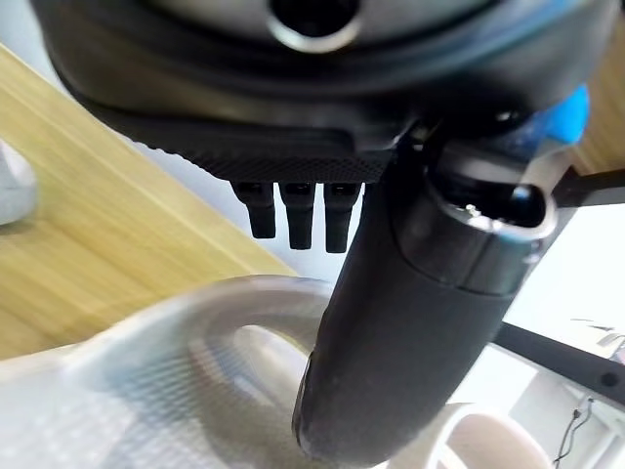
<question>How much distance lies between the spot at 159,327 and the spot at 94,434, point to point? (in mm) Just the number.</question>
<answer>47</answer>
<question>Which one's further back, the spot at 159,327 or the spot at 525,46?</question>
<answer>spot at 159,327</answer>
<question>checking depth order, the spot at 186,321 or the spot at 440,402 nearer the camera?</question>
<answer>spot at 440,402</answer>
<question>Checking: how far is the spot at 222,423 from my camera right now? (in mm) Just the number.</question>
<answer>156</answer>
<question>How far from the spot at 186,321 is the spot at 222,423? (in mm) Just the number.</question>
<answer>61</answer>
<question>camera to the spot at 94,434 distance pls
(in mm) Just the number.</question>
<answer>119</answer>
<question>Let me know the depth of the spot at 316,161. (in mm) Just the number.</question>
<answer>68</answer>
